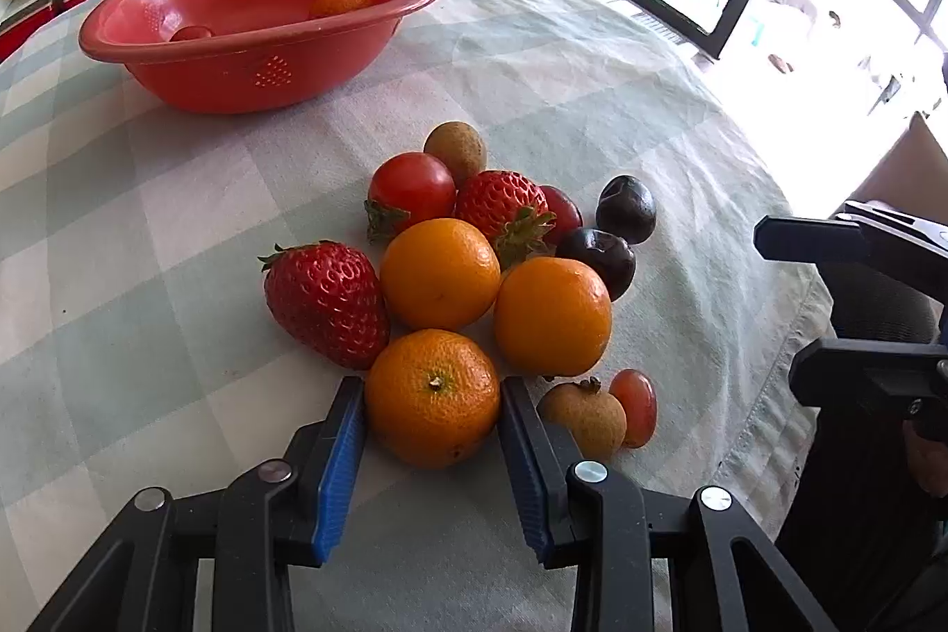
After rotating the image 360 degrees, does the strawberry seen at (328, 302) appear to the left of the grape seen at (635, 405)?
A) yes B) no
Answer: A)
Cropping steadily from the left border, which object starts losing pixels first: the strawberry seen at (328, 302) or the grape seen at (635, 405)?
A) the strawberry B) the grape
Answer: A)
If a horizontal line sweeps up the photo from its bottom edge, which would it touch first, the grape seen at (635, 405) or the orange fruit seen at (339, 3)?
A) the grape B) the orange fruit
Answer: A)
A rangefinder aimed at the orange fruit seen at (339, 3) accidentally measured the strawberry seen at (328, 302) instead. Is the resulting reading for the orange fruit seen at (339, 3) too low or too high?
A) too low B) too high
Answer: A)
